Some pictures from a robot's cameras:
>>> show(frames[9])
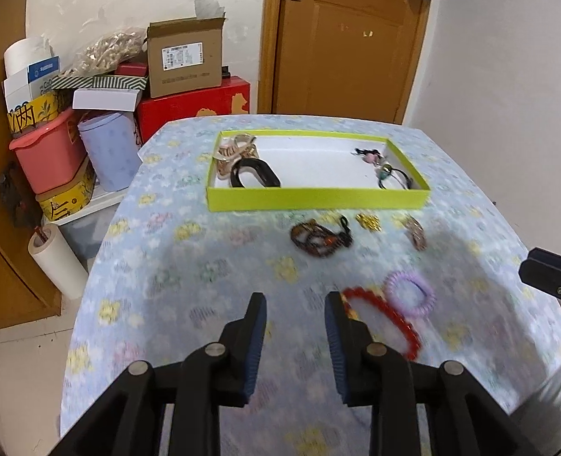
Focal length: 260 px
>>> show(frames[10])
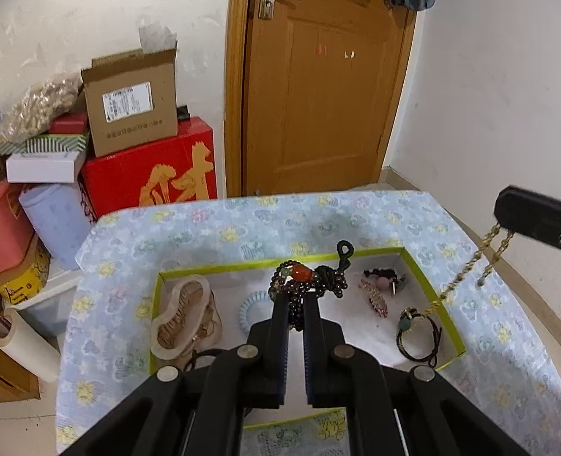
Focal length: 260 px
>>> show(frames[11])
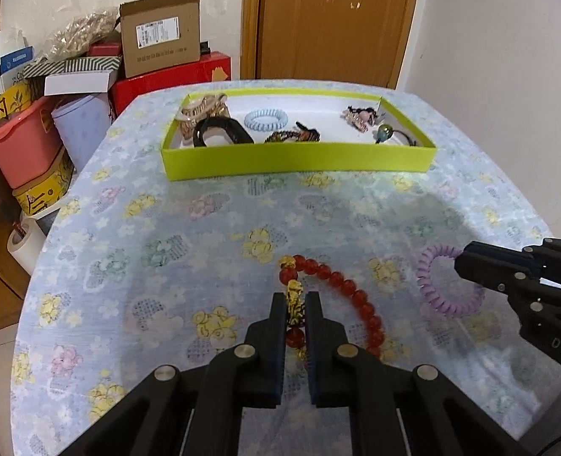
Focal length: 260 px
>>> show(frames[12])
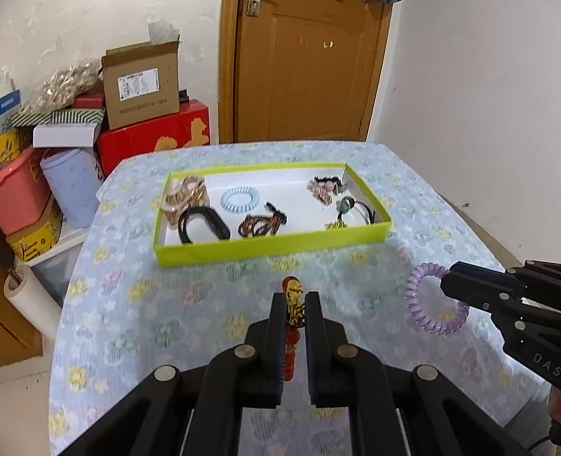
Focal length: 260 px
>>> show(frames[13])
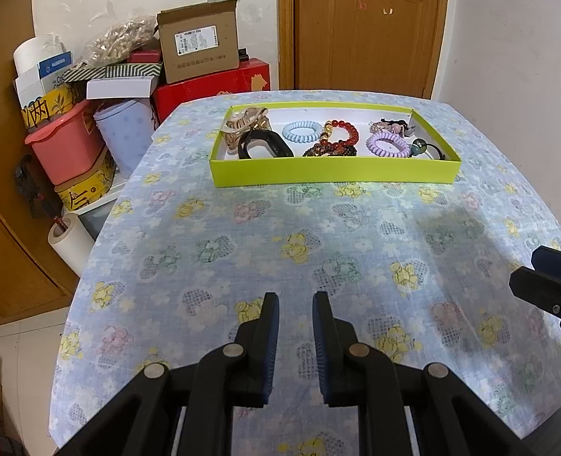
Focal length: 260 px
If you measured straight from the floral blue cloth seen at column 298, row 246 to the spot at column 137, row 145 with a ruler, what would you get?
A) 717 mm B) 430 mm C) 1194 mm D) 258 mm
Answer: A) 717 mm
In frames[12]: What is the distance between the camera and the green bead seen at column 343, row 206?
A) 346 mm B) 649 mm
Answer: A) 346 mm
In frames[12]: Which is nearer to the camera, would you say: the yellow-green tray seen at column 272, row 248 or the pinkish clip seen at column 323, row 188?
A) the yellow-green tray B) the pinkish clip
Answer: A) the yellow-green tray
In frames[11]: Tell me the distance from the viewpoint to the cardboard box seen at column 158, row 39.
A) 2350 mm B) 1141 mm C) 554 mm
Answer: C) 554 mm
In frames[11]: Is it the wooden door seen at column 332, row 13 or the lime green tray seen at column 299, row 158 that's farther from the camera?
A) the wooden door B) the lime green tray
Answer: A) the wooden door
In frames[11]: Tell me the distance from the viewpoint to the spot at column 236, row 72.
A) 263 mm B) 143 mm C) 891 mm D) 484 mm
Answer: C) 891 mm
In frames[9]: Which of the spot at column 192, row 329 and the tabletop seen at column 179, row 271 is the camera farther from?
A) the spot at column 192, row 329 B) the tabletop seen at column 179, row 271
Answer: B) the tabletop seen at column 179, row 271
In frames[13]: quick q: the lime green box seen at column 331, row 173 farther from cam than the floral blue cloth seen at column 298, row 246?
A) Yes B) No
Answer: A) Yes
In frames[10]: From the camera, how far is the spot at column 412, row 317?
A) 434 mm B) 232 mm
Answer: B) 232 mm
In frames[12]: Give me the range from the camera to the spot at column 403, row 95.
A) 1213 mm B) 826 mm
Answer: A) 1213 mm
